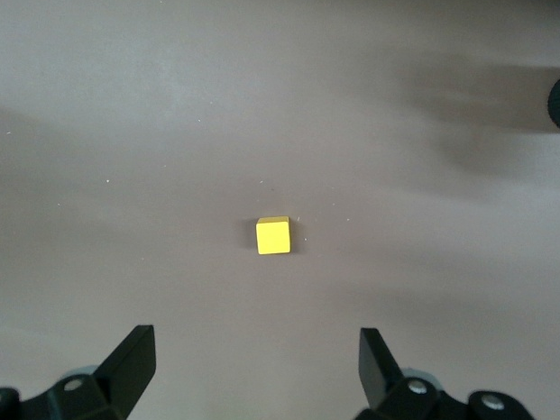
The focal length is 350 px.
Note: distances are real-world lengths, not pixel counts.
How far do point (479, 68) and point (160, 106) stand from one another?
50.4 centimetres

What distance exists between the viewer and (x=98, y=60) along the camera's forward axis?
57.2cm

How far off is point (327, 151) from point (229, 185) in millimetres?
172

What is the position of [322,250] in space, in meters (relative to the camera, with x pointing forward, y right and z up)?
(0.591, 0.072, -0.068)

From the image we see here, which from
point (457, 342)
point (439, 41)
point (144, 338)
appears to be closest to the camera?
point (144, 338)

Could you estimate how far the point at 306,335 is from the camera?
0.618 metres

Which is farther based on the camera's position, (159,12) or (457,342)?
(457,342)

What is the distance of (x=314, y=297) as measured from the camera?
60.6 cm

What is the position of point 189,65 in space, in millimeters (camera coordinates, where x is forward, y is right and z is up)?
(560, -145, 233)

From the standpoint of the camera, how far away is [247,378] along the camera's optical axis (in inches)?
25.25

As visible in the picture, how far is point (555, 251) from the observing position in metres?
0.556

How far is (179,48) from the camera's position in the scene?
558mm

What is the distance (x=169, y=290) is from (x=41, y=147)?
334mm

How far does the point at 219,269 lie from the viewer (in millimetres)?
612

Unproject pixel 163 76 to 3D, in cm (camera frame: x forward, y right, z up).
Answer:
(56.7, -18.9, 21.8)

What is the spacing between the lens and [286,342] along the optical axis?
2.045ft

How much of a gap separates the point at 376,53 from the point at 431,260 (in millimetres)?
345

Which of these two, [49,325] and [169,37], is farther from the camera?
[49,325]

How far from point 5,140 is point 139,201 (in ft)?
0.846

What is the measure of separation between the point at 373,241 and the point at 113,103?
1.616 ft

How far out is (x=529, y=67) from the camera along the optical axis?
51.6cm

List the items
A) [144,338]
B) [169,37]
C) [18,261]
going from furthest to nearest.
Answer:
[18,261] → [169,37] → [144,338]

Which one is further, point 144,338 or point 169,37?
point 169,37
